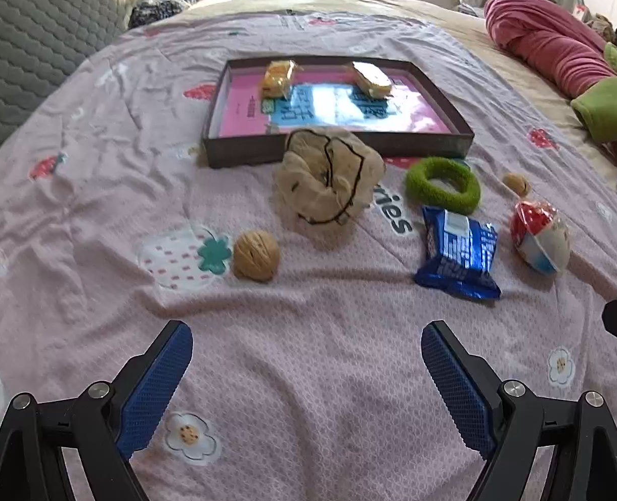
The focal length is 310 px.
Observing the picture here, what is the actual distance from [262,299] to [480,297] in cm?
15.8

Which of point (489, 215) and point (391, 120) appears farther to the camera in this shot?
point (391, 120)

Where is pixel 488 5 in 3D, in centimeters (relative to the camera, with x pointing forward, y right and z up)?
(67.7, 61.5, 82.2)

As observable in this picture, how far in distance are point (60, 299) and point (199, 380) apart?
14.1 centimetres

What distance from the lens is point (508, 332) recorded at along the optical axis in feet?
0.619

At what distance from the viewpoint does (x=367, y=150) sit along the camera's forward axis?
238 millimetres

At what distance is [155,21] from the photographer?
846mm

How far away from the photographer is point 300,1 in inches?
37.12

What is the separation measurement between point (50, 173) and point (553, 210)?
0.534 meters

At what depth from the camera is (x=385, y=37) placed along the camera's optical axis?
0.563 m

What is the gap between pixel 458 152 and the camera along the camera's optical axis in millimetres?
324

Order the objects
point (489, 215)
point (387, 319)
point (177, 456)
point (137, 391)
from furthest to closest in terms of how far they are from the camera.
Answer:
point (489, 215), point (387, 319), point (177, 456), point (137, 391)

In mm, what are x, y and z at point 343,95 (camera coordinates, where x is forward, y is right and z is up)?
(397, 48, 216)

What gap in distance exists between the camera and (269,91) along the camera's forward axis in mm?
378

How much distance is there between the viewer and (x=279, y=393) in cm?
16.7

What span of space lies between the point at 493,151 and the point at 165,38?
0.740 metres

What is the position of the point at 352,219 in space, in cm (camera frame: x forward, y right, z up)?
(25.9, 3.7, 2.6)

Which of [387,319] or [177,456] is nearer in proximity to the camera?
[177,456]

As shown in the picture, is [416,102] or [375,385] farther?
[416,102]

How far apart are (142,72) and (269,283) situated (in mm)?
511

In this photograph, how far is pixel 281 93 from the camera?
379 millimetres

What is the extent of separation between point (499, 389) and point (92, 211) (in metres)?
0.327

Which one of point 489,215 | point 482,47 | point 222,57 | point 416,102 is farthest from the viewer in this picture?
point 482,47
